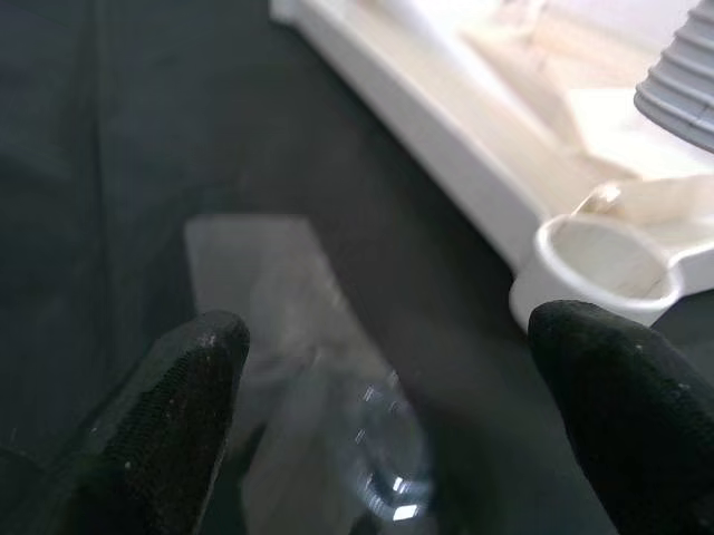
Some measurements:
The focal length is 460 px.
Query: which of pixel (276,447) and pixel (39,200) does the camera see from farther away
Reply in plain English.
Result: Pixel (39,200), it's more distant.
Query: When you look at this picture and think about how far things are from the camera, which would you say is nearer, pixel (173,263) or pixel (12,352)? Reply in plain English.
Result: Closer: pixel (12,352)
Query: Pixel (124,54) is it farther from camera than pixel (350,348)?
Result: yes
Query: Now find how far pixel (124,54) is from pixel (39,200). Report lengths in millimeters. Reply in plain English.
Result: My estimate is 207 mm.
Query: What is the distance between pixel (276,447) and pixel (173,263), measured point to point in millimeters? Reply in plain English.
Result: About 103 mm apart.
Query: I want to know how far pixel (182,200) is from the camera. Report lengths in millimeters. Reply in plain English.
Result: Its depth is about 245 mm.
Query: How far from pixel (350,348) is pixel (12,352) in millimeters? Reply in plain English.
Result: Around 123 mm.
